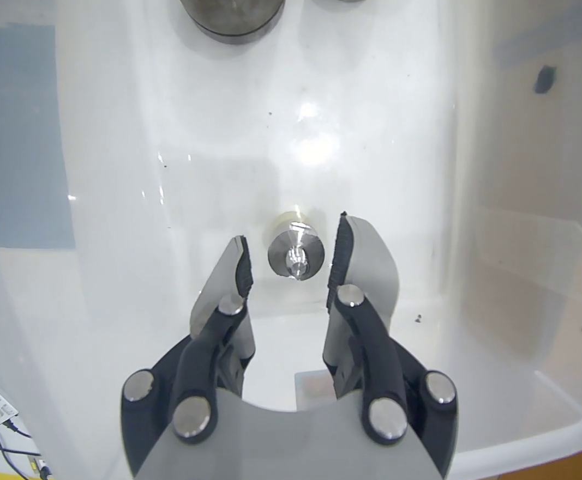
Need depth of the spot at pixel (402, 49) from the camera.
In camera coordinates, the spot at pixel (402, 49) has a depth of 13.2 cm.
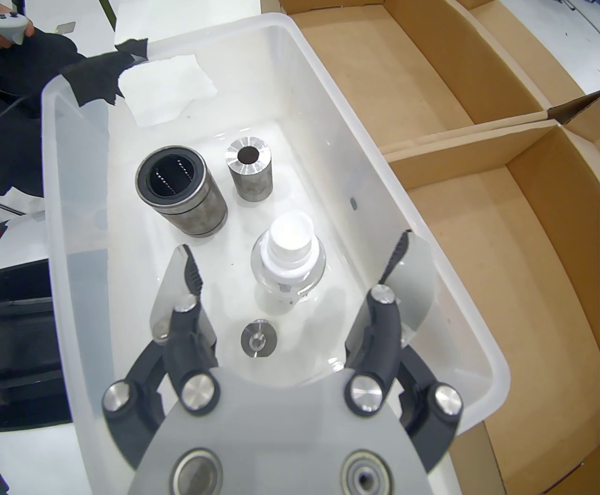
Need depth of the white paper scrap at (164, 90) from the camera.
In camera coordinates, the white paper scrap at (164, 90) has a depth of 18.6 cm.
